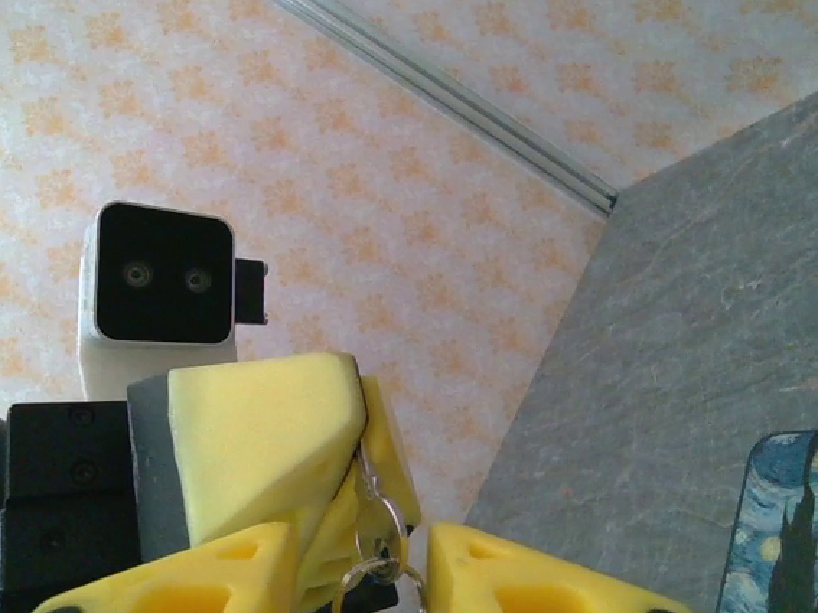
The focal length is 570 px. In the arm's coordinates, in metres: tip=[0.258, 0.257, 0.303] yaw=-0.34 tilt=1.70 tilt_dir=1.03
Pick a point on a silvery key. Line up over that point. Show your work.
Silvery key: at (374, 479)
Spot straight below the gripper: (364, 547)
Gap right in the image: about 0.009 m
Gap up in the image: about 0.008 m
Image right, in the arm's axes = (cos(yaw), sin(yaw)) = (cos(-0.34), sin(-0.34)) = (0.943, -0.333)
Image up, in the arm's axes = (-sin(yaw), cos(yaw)) = (0.333, 0.943)
Move = gap right * image right + gap up * image up = 0.009 * (0.943, -0.333) + 0.008 * (0.333, 0.943) = (0.011, 0.005) m
Target = tip + move = (0.258, 0.257) + (0.011, 0.005) = (0.269, 0.262) m
Length of the move = sqrt(0.011^2 + 0.005^2) = 0.012 m
Lined up before moving (within 0.02 m)? 0.012 < 0.02, so yes
